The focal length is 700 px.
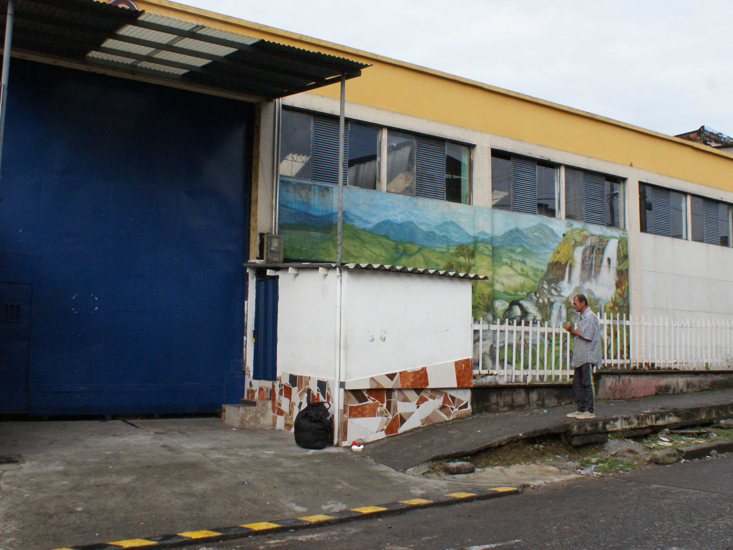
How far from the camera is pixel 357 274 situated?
894cm

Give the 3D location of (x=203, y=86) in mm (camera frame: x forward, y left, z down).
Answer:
(10622, 2445, -2834)

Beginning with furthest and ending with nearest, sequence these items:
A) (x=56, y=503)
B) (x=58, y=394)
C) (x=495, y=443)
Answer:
(x=58, y=394), (x=495, y=443), (x=56, y=503)

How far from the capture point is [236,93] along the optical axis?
35.6 feet

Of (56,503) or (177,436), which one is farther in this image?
(177,436)

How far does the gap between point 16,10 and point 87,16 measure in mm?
746

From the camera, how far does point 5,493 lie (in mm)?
6249

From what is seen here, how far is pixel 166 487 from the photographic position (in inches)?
261

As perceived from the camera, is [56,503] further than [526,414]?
No

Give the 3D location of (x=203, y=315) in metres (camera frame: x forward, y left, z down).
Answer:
(10.69, 2.44, 0.61)

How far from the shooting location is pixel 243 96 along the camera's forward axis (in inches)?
430

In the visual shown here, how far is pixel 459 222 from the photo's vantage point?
13.2m

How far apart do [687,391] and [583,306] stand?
4604mm

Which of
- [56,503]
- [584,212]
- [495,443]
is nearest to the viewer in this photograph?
[56,503]

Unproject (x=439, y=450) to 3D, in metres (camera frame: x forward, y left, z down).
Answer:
(8.05, -0.84, 2.02)

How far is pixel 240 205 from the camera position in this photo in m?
11.1

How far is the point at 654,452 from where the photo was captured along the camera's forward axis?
831 cm

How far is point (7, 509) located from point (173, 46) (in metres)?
5.71

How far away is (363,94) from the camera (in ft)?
39.6

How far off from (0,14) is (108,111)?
2041mm

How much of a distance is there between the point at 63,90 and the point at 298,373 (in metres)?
5.08

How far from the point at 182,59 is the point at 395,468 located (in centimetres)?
612
